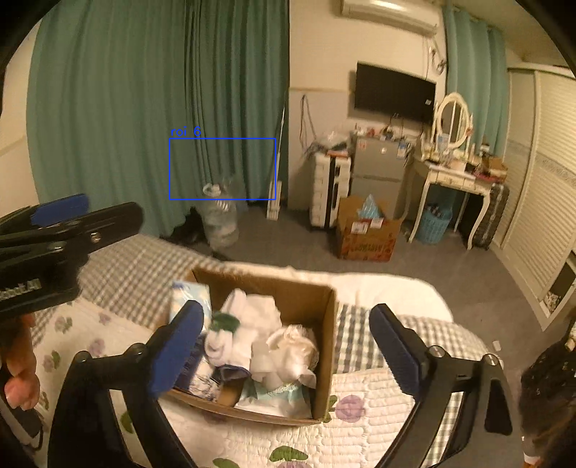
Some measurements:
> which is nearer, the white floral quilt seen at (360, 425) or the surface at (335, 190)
The white floral quilt seen at (360, 425).
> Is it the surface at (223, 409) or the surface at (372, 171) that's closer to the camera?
The surface at (223, 409).
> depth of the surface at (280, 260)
1.54 meters.
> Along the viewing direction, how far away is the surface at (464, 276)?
1.35 meters.
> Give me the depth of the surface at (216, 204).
1.49 meters.
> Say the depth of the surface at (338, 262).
1.52 meters.
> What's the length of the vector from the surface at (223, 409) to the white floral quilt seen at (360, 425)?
0.19 meters.
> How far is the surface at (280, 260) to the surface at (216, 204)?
0.60 meters.
